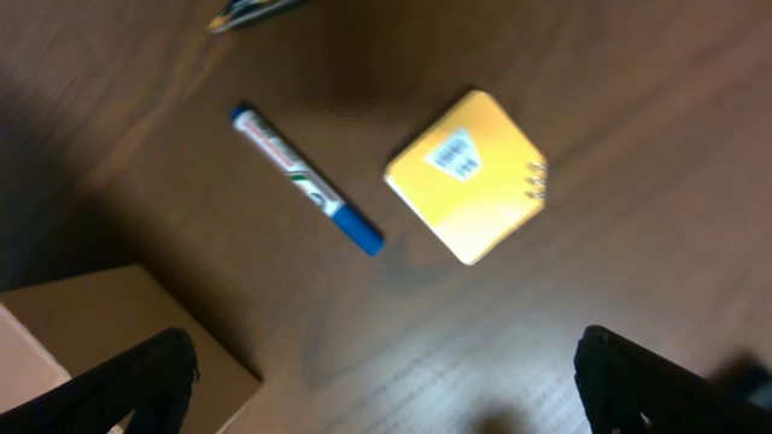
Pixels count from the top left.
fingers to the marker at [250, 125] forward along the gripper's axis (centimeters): 19
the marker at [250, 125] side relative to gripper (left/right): left
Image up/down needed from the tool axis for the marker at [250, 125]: up
